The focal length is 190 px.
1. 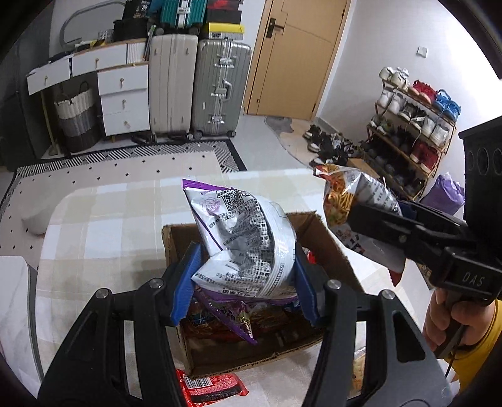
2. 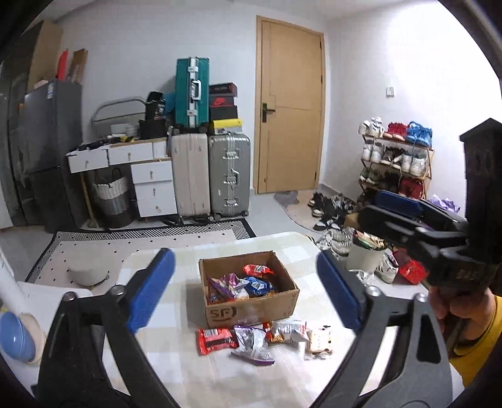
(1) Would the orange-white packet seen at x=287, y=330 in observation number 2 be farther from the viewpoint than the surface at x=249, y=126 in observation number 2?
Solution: no
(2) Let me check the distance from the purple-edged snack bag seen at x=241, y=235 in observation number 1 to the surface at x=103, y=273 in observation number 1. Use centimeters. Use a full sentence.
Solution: A straight line from the purple-edged snack bag seen at x=241, y=235 in observation number 1 to the surface at x=103, y=273 in observation number 1 would be 33.0 cm long.
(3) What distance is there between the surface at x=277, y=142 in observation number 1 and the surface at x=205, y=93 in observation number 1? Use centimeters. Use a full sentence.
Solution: The vector from the surface at x=277, y=142 in observation number 1 to the surface at x=205, y=93 in observation number 1 has a length of 88.9 cm.
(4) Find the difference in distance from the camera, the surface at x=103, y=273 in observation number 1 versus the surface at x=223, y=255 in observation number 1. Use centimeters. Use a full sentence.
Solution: The surface at x=103, y=273 in observation number 1 is farther from the camera than the surface at x=223, y=255 in observation number 1 by 15.9 cm.
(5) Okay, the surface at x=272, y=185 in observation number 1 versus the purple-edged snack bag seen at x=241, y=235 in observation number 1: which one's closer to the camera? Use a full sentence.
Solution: The nearer to the camera, of the surface at x=272, y=185 in observation number 1 and the purple-edged snack bag seen at x=241, y=235 in observation number 1, is the purple-edged snack bag seen at x=241, y=235 in observation number 1.
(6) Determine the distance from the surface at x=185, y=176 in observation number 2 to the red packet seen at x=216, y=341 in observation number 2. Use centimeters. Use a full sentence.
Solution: A straight line from the surface at x=185, y=176 in observation number 2 to the red packet seen at x=216, y=341 in observation number 2 would be 187.8 cm long.
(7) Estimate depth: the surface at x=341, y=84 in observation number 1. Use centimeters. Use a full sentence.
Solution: From the look of it, the surface at x=341, y=84 in observation number 1 is 244.5 cm from the camera.
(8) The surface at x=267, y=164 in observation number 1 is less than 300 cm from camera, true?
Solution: yes
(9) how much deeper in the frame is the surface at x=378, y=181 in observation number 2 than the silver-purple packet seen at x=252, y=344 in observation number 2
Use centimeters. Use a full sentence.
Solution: The difference in camera distance, the surface at x=378, y=181 in observation number 2 minus the silver-purple packet seen at x=252, y=344 in observation number 2, is 158.3 cm.
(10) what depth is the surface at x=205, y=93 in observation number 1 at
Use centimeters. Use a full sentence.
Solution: Looking through the camera, the surface at x=205, y=93 in observation number 1 is about 147.2 cm away.
